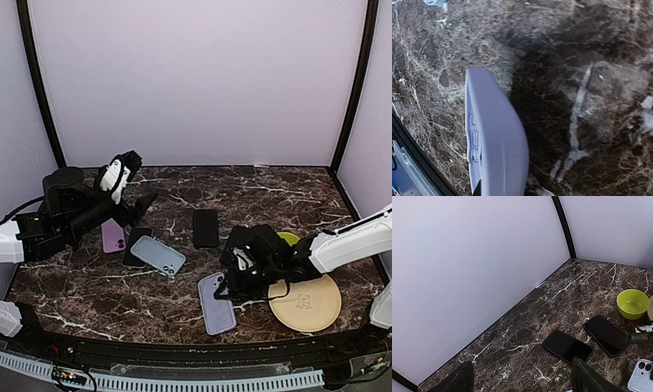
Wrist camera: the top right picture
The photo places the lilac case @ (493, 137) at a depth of 2.2in.
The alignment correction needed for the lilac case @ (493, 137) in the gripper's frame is 0.1in to the left and 1.9in up.
